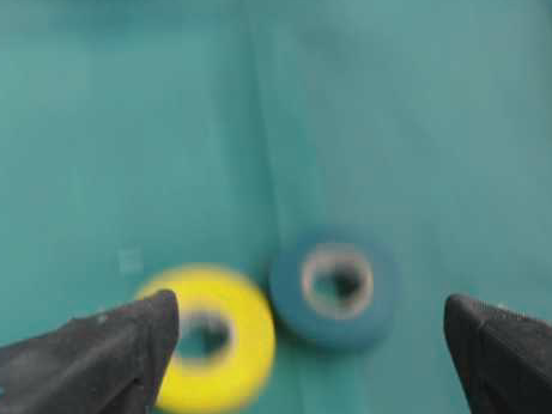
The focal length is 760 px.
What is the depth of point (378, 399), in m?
0.400
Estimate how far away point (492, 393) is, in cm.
13.4
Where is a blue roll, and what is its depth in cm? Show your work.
Location: (349, 320)
Endpoints: (270, 289), (398, 289)
Apparent size = 398 − 270 = 128 px
True size ≈ 6.8 cm
Depth = focal length × true size / apparent size = 760 × 6.8 / 128 = 40.4 cm
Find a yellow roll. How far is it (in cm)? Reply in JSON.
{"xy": [211, 388], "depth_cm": 37.3}
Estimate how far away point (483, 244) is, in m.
0.453
